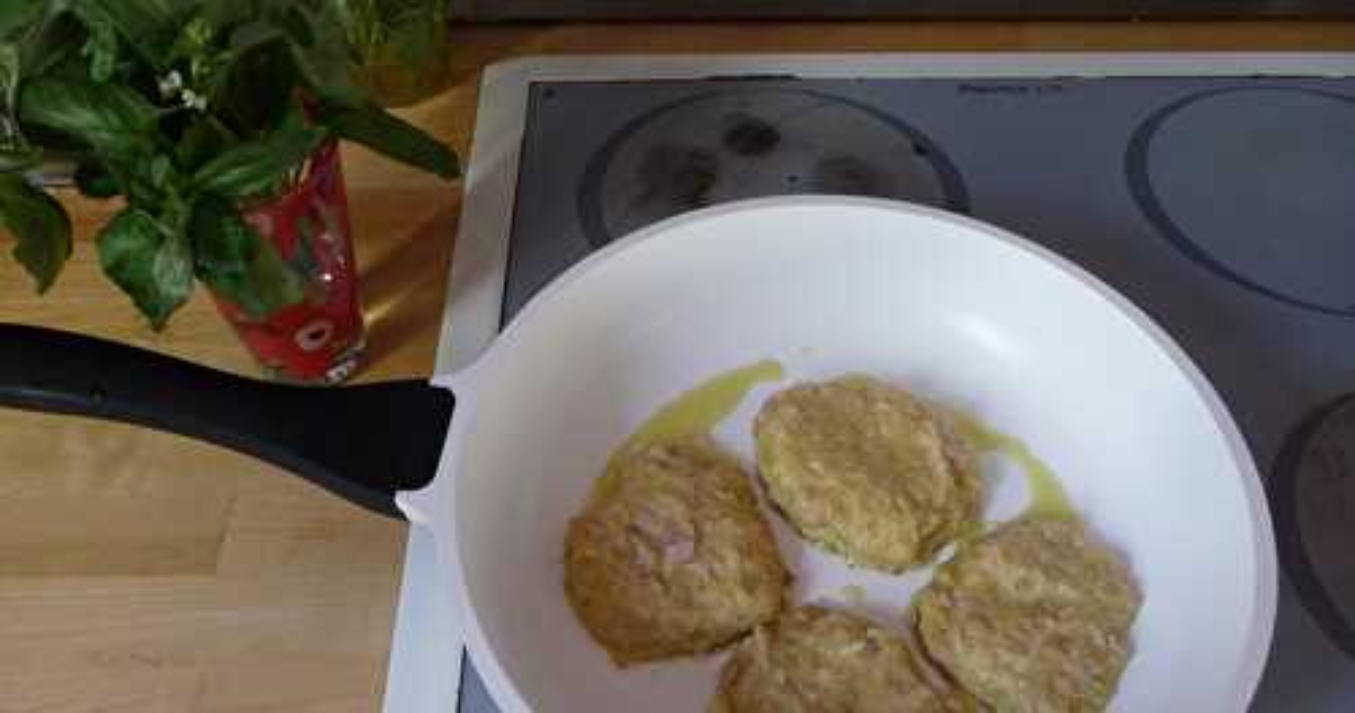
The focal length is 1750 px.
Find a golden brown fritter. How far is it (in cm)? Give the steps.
Position in the image: (673, 554)
Endpoints: (616, 662), (724, 454)
Size in the image = sqrt((724 - 616)**2 + (662 - 454)**2) = 234 px
Physical size ~ 8.7 cm
Distance = focal length * physical size / size in the image = 1750 * 8.7 / 234 = 65.1 cm
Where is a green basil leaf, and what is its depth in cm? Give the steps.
Position in the image: (391, 136)
Endpoints: (321, 107), (459, 166)
Size in the image = sqrt((459 - 321)**2 + (166 - 107)**2) = 150 px
Physical size ~ 5.5 cm
Distance = focal length * physical size / size in the image = 1750 * 5.5 / 150 = 64.2 cm
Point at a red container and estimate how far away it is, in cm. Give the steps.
Position in the image: (323, 272)
Endpoints: (302, 380), (321, 147)
Size in the image = sqrt((321 - 302)**2 + (380 - 147)**2) = 234 px
Physical size ~ 9.1 cm
Distance = focal length * physical size / size in the image = 1750 * 9.1 / 234 = 68.1 cm
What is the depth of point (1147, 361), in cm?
66.8
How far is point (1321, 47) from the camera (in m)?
0.839
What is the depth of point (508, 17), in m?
0.852
